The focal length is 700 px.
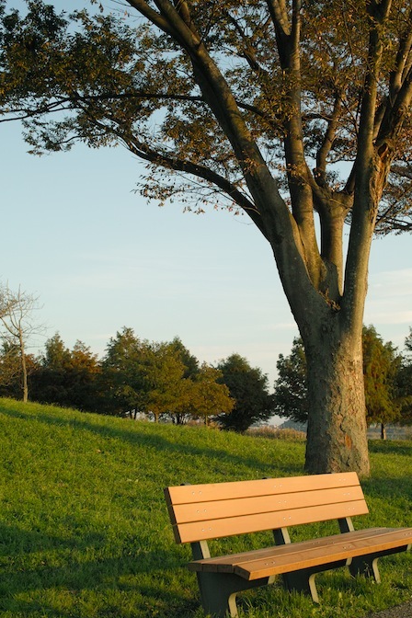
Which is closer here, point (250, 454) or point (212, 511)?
point (212, 511)

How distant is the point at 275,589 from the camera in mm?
5410

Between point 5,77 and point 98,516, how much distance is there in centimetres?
802

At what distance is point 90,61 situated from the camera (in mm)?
12197

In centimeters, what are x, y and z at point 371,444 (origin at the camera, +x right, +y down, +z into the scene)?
(483, 397, 2055)

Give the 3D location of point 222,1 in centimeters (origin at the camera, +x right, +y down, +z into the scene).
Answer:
(28, -524, 1201)

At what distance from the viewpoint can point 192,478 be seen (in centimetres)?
1006

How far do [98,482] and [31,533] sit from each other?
2.68 m

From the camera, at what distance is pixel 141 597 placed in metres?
5.18

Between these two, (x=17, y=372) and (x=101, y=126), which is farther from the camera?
(x=17, y=372)

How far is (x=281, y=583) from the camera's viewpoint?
582 cm

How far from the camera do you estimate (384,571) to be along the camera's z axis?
6.30 meters

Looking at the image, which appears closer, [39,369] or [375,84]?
[375,84]

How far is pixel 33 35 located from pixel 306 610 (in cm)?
1059

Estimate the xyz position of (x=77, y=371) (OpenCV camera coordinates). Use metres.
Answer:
(-10.59, 5.20, 58.36)

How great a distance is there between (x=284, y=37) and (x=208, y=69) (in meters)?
1.66

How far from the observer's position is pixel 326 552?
4.96 meters

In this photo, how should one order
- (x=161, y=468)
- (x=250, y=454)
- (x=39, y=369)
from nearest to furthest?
(x=161, y=468) < (x=250, y=454) < (x=39, y=369)

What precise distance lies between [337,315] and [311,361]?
0.82 m

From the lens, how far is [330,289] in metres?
11.2

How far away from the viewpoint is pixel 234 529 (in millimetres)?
5158

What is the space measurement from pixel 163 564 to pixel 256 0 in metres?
9.61

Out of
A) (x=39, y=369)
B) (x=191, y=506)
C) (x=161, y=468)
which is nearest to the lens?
(x=191, y=506)
